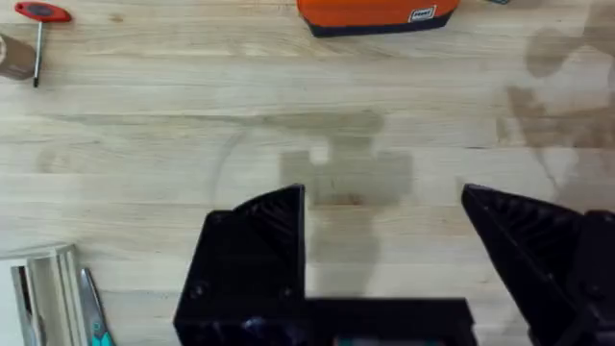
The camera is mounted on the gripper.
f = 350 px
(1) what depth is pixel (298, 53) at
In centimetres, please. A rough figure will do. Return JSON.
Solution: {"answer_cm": 55}
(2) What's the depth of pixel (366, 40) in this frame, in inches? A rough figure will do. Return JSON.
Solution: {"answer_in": 21}
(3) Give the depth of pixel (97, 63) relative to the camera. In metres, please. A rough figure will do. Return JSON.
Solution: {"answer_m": 0.55}
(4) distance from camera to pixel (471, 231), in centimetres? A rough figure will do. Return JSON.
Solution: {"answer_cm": 55}
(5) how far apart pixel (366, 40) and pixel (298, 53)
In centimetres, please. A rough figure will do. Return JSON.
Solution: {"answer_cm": 11}
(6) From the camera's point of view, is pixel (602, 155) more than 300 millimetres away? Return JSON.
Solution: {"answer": true}
